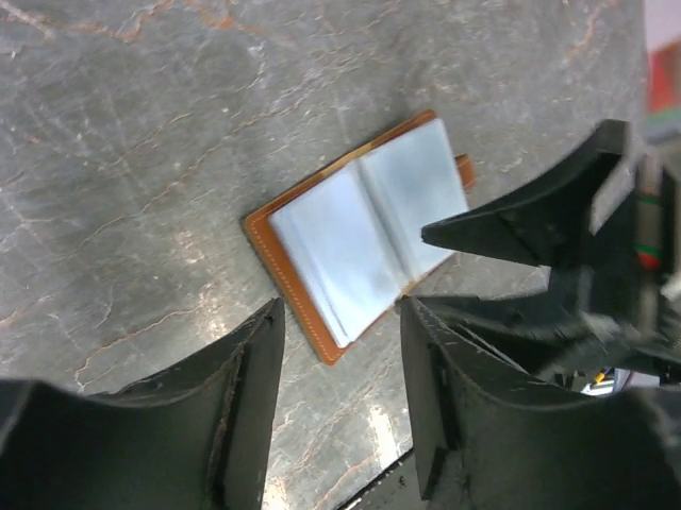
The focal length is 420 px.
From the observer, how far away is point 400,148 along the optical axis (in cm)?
25.9

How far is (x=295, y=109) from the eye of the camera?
9.44 inches

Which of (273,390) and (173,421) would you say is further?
(273,390)

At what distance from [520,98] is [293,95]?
24.6cm

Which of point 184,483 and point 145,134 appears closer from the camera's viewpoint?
point 184,483

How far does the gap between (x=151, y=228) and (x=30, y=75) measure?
0.076 m

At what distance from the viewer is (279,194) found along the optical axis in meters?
0.235

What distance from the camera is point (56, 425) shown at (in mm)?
37

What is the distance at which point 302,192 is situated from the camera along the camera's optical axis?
23.5cm

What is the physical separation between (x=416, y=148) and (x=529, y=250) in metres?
0.093

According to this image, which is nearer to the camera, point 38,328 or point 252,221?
point 38,328

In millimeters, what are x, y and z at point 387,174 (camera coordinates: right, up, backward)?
(26, 51, -261)

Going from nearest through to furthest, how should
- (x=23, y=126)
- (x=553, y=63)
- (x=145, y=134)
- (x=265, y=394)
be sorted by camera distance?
(x=265, y=394)
(x=23, y=126)
(x=145, y=134)
(x=553, y=63)

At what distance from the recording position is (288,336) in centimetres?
24.2

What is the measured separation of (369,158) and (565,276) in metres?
0.135

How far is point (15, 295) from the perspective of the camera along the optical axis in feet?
0.543

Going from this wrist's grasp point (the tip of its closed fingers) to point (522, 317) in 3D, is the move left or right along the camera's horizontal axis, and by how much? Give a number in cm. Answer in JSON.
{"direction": "right", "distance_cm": 7.5}

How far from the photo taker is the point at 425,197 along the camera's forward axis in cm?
27.7

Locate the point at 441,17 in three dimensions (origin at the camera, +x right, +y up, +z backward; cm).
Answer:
(7.1, 18.1, -31.3)

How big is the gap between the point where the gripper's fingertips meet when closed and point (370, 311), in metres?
0.120

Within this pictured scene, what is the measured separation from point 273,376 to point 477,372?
6.6 cm

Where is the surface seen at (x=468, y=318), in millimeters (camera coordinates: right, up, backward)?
(58, -30, -199)

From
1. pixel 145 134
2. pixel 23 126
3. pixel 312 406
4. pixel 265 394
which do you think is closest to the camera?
pixel 265 394

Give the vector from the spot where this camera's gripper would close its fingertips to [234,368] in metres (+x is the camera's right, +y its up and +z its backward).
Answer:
(-0.021, -0.004, 0.063)

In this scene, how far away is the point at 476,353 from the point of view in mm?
95

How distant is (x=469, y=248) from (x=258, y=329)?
0.567 feet

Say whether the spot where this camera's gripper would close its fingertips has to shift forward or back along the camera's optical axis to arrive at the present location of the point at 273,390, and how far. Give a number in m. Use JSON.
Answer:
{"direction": "back", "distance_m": 0.023}
